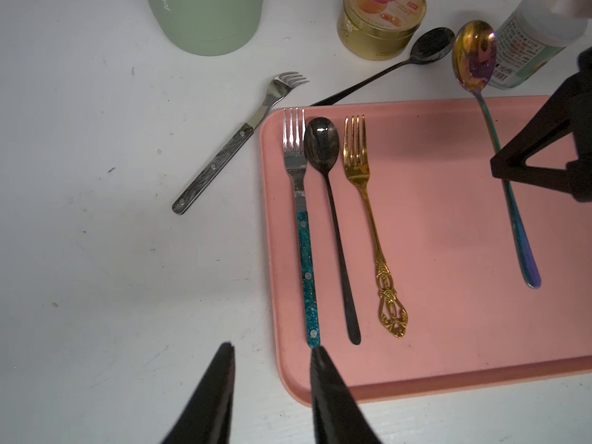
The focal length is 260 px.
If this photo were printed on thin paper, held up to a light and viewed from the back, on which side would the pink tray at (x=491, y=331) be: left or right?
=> left
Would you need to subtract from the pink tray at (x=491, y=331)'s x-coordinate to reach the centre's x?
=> yes
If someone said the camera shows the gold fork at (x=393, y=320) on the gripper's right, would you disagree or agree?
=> agree
